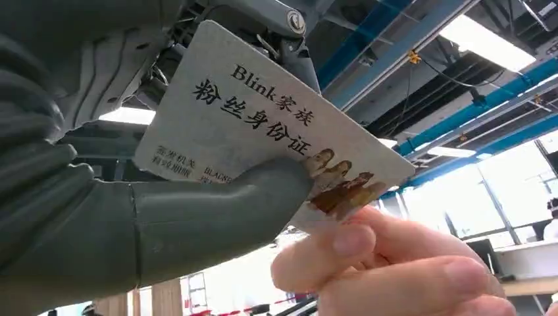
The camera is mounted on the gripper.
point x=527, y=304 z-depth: 205.0 centimetres.
